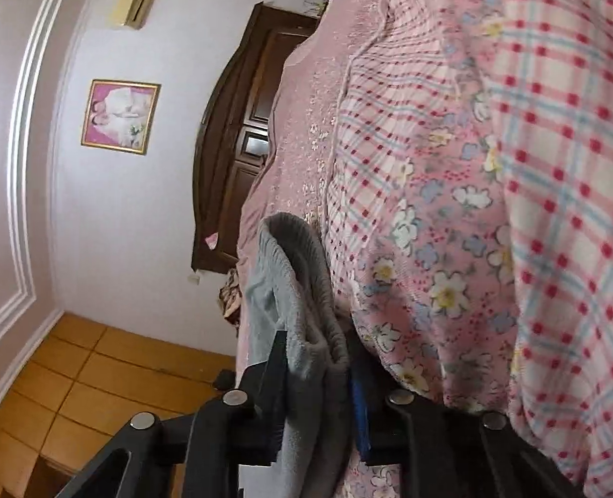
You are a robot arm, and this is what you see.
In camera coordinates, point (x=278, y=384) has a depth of 8.2 cm.
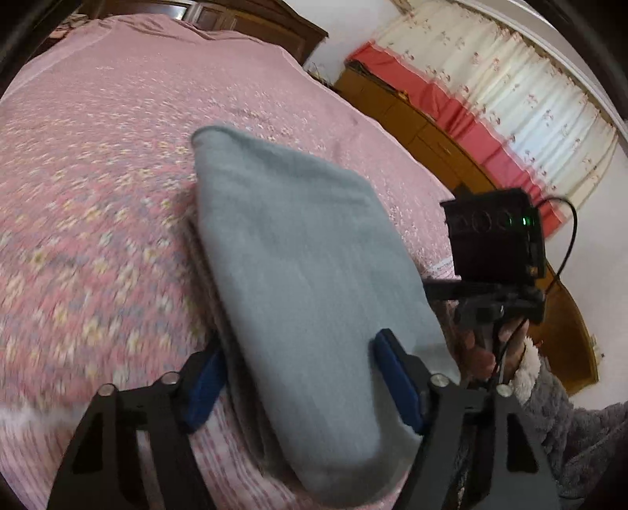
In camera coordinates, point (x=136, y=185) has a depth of 13.5 cm.
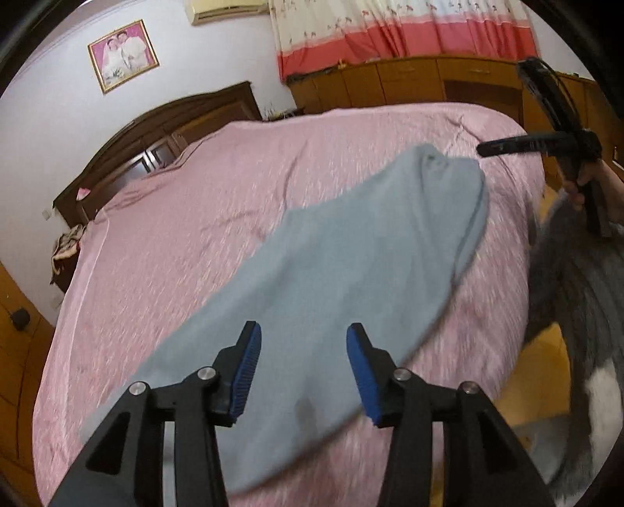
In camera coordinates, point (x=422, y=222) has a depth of 20.5 cm.
